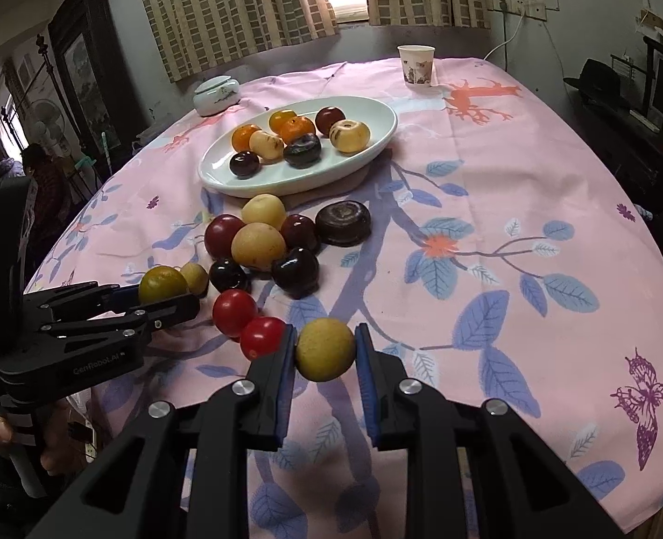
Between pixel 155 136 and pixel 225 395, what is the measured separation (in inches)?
53.47

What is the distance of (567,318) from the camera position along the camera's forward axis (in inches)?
5.38

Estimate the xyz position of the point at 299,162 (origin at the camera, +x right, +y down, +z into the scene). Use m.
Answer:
(-0.035, -0.120, 0.305)

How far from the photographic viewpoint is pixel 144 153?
1.813ft

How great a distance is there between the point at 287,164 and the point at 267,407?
0.999 ft

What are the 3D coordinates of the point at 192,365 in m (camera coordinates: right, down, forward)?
(-0.091, 0.064, 0.165)

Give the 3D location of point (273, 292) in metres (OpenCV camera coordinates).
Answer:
(-0.043, 0.017, 0.209)

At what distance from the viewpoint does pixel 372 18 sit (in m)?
0.772

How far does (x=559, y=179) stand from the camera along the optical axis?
21.1 centimetres

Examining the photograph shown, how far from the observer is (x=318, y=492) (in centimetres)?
10.3

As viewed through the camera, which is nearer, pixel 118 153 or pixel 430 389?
pixel 430 389

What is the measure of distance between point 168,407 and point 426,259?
18.1cm

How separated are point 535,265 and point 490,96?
14.37 inches

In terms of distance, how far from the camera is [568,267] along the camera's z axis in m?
0.157

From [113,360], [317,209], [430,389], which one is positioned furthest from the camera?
[317,209]

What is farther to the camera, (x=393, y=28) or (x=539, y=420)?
(x=393, y=28)

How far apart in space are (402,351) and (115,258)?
0.350 m

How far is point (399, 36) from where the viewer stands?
34.82 inches

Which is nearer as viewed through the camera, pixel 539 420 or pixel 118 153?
pixel 539 420

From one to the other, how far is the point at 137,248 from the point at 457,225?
13.69 inches

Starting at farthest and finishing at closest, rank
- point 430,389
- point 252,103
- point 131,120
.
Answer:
point 131,120, point 252,103, point 430,389

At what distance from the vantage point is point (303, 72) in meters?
0.683

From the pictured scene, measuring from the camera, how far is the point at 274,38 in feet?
2.806
